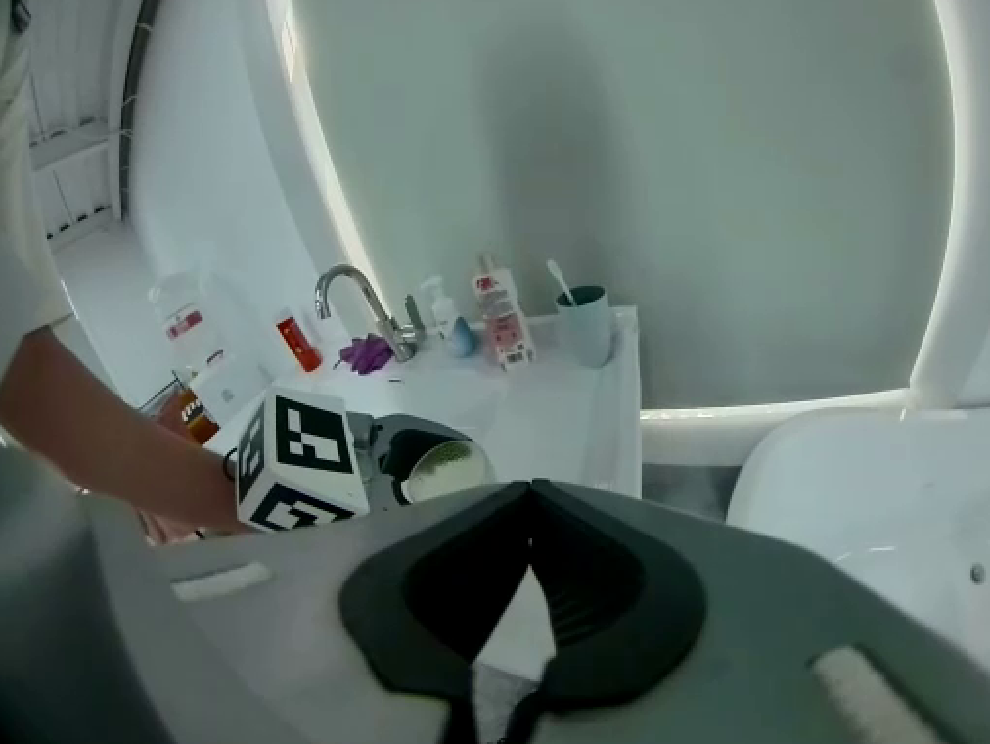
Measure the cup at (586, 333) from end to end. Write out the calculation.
Physical size: about 13.3 cm
Edge pixels: (582, 286), (589, 366)
Size in the image = sqrt((589 - 582)^2 + (366 - 286)^2) = 80 px
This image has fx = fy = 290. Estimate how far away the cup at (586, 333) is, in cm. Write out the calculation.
Distance from the camera = focal length * physical size / size in the image = 290 * 13.3 / 80 = 48.2 cm
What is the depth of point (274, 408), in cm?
15.0
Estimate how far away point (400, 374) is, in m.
0.636
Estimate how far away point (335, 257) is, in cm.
74.9
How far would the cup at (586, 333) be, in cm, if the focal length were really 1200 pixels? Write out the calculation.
Distance from the camera = focal length * physical size / size in the image = 1200 * 13.3 / 80 = 199.5 cm
